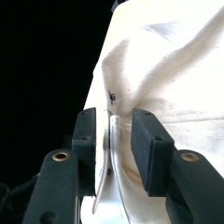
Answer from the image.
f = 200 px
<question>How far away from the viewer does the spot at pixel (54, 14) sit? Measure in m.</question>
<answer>1.152 m</answer>
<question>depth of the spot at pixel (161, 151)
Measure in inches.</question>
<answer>3.1 in</answer>
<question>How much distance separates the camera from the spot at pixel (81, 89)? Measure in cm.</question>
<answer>131.7 cm</answer>
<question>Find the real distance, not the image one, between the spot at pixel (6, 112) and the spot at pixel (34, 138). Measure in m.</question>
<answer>0.221 m</answer>
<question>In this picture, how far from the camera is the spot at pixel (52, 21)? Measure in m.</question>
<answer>1.148 m</answer>
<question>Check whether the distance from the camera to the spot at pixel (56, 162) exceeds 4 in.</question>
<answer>No</answer>
